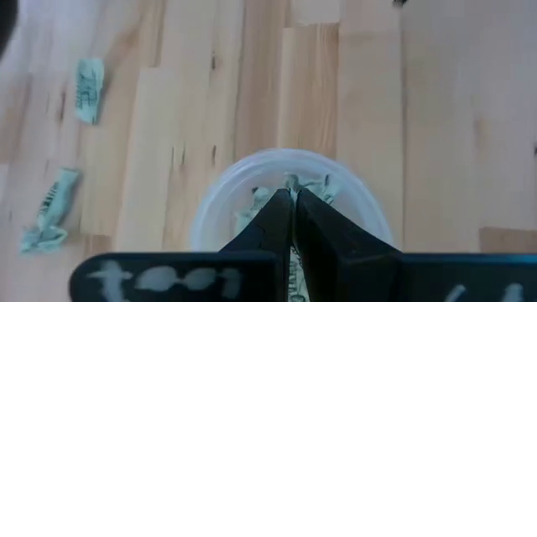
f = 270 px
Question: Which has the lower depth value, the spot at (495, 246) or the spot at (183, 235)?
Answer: the spot at (495, 246)

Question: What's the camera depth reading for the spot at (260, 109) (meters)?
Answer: 0.212m

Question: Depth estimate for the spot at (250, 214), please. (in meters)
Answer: 0.162m

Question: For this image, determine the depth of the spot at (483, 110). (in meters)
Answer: 0.176m

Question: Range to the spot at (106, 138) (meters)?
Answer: 0.241m

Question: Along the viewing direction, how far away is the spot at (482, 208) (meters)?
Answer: 0.168m

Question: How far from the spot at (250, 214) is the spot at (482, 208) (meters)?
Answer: 0.145m

